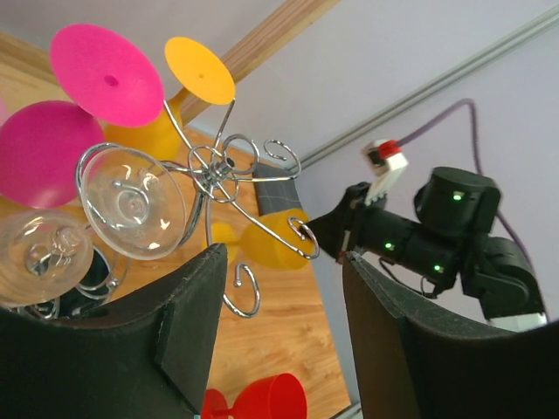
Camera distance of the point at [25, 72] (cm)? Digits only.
53.3

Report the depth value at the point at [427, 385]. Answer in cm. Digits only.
6.1

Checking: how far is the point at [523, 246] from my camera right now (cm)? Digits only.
75.3

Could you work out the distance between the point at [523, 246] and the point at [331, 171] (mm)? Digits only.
547

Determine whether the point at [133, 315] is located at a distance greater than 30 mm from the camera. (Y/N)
Y

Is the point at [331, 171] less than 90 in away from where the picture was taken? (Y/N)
Y

